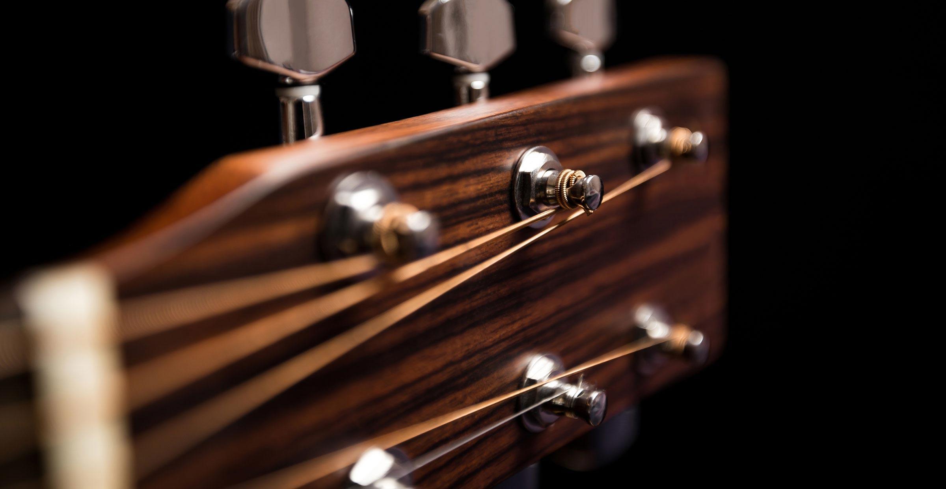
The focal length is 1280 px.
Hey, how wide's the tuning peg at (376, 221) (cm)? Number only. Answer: 1.0
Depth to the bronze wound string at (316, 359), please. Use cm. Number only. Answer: 17.4
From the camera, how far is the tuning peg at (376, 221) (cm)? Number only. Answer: 17.1
